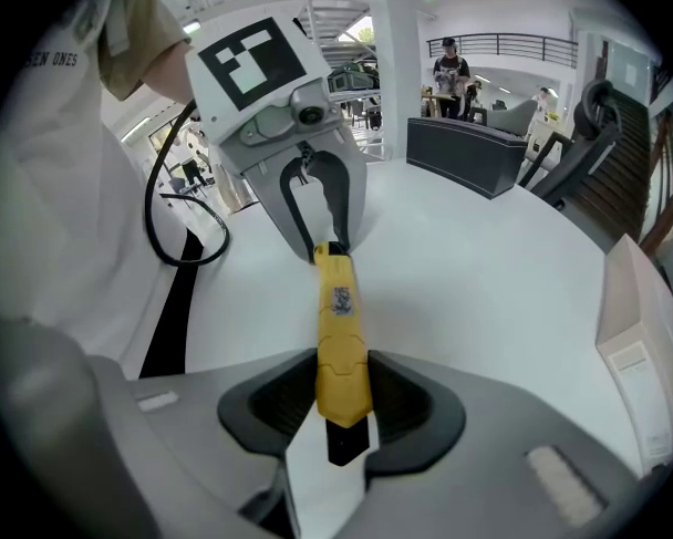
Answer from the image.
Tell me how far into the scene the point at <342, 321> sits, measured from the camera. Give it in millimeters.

108 mm.

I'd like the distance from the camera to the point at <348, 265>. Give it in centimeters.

14 cm.

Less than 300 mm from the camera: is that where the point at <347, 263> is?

Yes.

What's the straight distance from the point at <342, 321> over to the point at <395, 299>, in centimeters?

5 cm.

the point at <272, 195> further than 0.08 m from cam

Yes.

